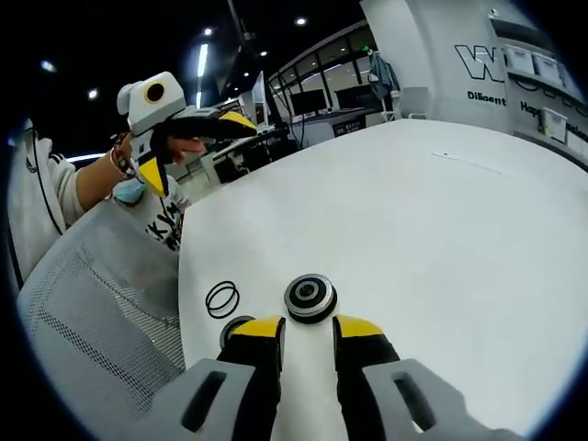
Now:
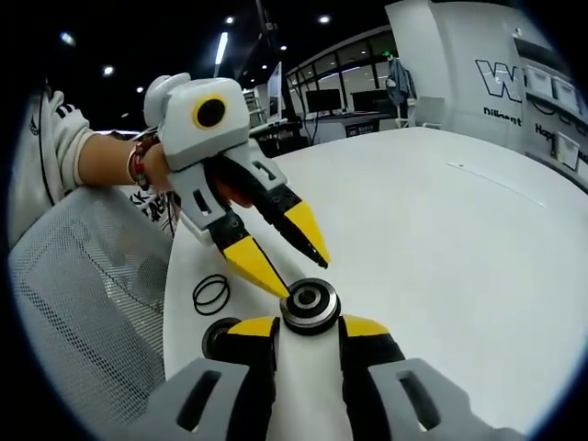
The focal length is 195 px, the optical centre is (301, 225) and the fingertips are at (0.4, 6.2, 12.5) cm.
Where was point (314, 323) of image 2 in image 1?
[313, 312]
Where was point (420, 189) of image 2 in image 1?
[405, 182]
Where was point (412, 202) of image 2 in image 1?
[398, 196]
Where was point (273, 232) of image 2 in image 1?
[270, 237]
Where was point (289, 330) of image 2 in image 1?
[293, 319]
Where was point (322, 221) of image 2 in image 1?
[316, 223]
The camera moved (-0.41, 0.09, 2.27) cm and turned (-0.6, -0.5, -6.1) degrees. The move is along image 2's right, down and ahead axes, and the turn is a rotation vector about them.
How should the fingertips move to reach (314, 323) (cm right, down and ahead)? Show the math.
Match in image 1: (313, 312)
Lens distortion: too large to triangulate
Estimated depth ≈ 11.7 cm
Right of the camera ≈ 0.8 cm
Down from the camera ≈ 6.5 cm
Offset = (right, down, depth) - fingertips = (0.8, 6.5, 11.7) - (0.4, 6.2, 12.5) = (0.4, 0.3, -0.8) cm
Is that point where the fingertips would close? yes
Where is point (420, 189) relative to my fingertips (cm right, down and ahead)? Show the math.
Match in image 1: (405, 182)
Lens distortion: too large to triangulate
Estimated depth ≈ 26.6 cm
Right of the camera ≈ 19.0 cm
Down from the camera ≈ -5.8 cm
Offset = (right, down, depth) - fingertips = (19.0, -5.8, 26.6) - (0.4, 6.2, 12.5) = (18.6, -12.0, 14.1) cm
Is that point where the fingertips would close? no
